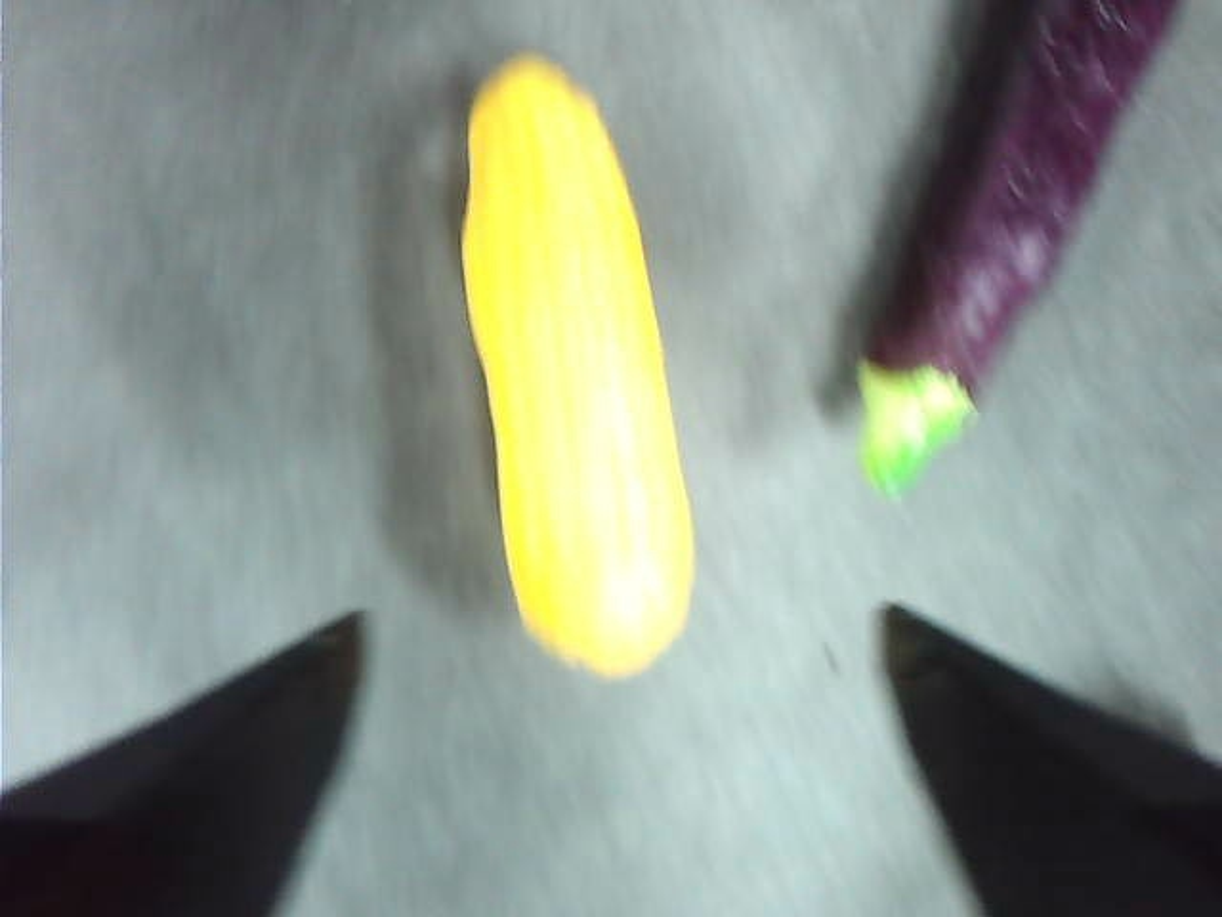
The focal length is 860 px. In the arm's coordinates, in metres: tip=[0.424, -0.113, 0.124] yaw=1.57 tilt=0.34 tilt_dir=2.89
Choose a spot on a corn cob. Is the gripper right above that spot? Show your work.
Corn cob: pixel (575, 488)
Where the gripper would land: (603, 577)
Offset right in the picture ≈ -0.006 m
Offset up in the picture ≈ 0.019 m
Picture right, in the arm's axes = (cos(yaw), sin(yaw)) = (cos(1.57), sin(1.57)) = (0.001, 1.000)
Picture up, in the arm's axes = (-sin(yaw), cos(yaw)) = (-1.000, 0.001)
Move = offset right * picture right + offset up * picture up = -0.006 * (0.001, 1.000) + 0.019 * (-1.000, 0.001) = (-0.019, -0.006) m
Goal = tip + move = (0.424, -0.113) + (-0.019, -0.006) = (0.405, -0.119) m
Length of the move = sqrt((-0.019)^2 + (-0.006)^2) = 0.01992 m
Lined up (within 0.02 m)? 0.01992 < 0.02, so yes
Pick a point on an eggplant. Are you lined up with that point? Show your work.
Eggplant: pixel (1022, 201)
Where the gripper would land: (603, 577)
Offset right in the picture ≈ 0.103 m
Offset up in the picture ≈ 0.086 m
Picture right, in the arm's axes = (cos(yaw), sin(yaw)) = (cos(1.57), sin(1.57)) = (0.001, 1.000)
Picture up, in the arm's axes = (-sin(yaw), cos(yaw)) = (-1.000, 0.001)
Move = offset right * picture right + offset up * picture up = 0.103 * (0.001, 1.000) + 0.086 * (-1.000, 0.001) = (-0.086, 0.103) m
Goal = tip + move = (0.424, -0.113) + (-0.086, 0.103) = (0.338, -0.010) m
Length of the move = sqrt((-0.086)^2 + 0.103^2) = 0.134 m
Lined up (within 0.02 m)? 0.134 >= 0.02, so no
